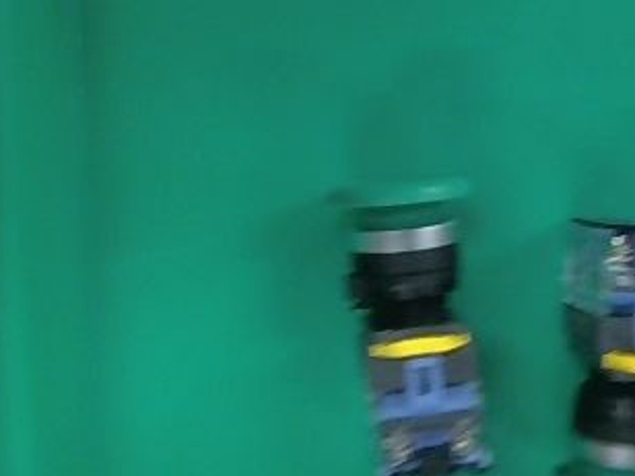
> Give me the depth of the spot at (x=225, y=21). Answer in cm.
27.1 cm.
> How far away from the viewer does the spot at (x=151, y=176) sit, in cm?
27.4 cm.
> What's the straight distance from the spot at (x=386, y=343) over to the spot at (x=273, y=225), in cm?
5.4 cm.
> Tell me if the spot at (x=386, y=343) is beyond 13 cm from the camera. Answer yes or no.
Yes.
> Using depth, how far is the spot at (x=409, y=149) from the spot at (x=225, y=21), in cm?
6.3 cm.
